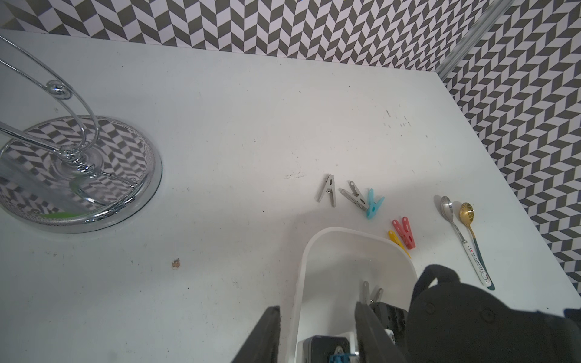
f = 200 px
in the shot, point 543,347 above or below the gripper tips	below
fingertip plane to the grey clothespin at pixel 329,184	11 inches
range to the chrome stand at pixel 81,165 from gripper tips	13 inches
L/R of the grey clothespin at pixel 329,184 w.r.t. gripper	right
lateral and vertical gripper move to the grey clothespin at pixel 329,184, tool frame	right by 2 inches and down by 3 inches
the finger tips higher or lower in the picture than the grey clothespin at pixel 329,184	lower
